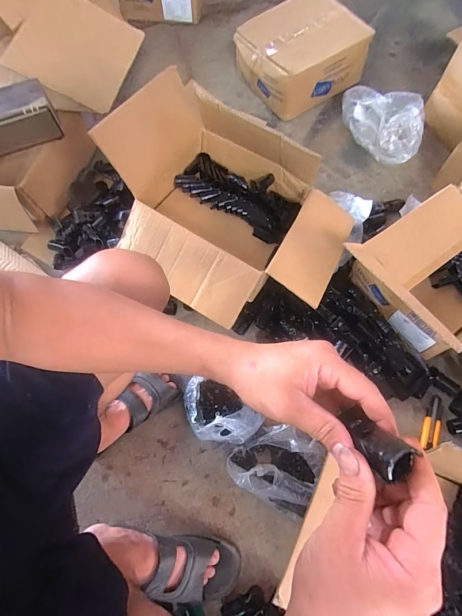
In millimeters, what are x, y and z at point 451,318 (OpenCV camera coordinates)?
(524, 27, 767)

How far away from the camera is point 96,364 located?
332mm

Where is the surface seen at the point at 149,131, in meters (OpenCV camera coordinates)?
(-0.164, -0.360, 0.690)

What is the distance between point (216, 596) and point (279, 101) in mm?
1257

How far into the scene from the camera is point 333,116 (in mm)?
1045

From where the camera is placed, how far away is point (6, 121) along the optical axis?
0.819 meters

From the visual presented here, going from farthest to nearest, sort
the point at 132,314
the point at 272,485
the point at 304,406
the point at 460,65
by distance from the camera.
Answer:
1. the point at 460,65
2. the point at 272,485
3. the point at 132,314
4. the point at 304,406

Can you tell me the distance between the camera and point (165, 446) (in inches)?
28.05

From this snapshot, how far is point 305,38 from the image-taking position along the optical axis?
3.404 ft

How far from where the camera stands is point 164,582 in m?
0.572

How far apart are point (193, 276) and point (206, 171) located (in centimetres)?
32.5

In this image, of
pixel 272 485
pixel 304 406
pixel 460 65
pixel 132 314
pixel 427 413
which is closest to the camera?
pixel 304 406

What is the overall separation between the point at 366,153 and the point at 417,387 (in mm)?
681

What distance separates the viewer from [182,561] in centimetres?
58.9

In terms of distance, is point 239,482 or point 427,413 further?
point 427,413

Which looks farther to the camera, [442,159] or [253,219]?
[442,159]

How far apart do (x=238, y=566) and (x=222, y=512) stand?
0.096m

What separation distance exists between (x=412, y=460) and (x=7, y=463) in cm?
46.1

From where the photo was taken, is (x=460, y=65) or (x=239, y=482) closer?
(x=239, y=482)

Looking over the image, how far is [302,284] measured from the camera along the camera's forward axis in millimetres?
680

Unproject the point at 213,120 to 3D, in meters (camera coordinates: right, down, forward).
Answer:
(-0.036, -0.406, 0.730)

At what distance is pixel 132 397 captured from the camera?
26.95 inches

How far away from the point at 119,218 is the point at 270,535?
2.581 ft
